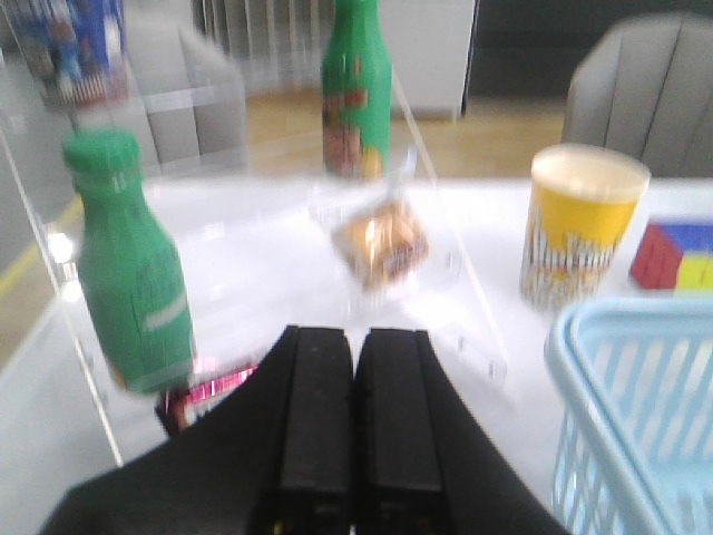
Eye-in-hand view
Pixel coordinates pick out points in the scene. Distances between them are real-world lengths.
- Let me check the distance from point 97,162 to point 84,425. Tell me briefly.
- The distance of point 97,162 from point 84,425 is about 31.9 centimeters.
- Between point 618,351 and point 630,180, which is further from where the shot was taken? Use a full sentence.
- Looking at point 630,180 and point 618,351, the one further back is point 630,180.
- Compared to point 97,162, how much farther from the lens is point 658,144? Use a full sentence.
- The front-to-back separation from point 97,162 back to point 658,144 is 129.7 centimeters.
